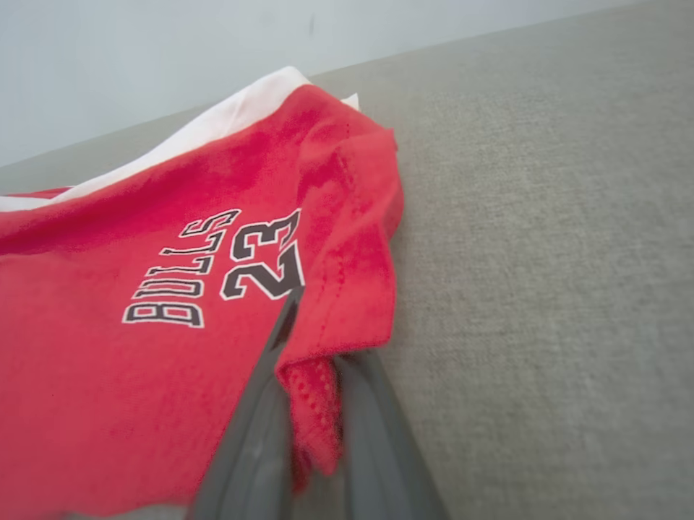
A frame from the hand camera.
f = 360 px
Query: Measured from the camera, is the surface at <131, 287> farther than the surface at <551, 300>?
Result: Yes.
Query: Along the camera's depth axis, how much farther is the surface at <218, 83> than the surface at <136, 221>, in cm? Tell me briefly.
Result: Close to 28.6cm.
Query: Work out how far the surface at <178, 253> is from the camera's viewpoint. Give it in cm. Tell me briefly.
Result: Roughly 13.0cm.
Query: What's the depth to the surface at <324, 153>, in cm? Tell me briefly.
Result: Depth: 11.6cm.
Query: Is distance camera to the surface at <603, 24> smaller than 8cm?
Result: No.
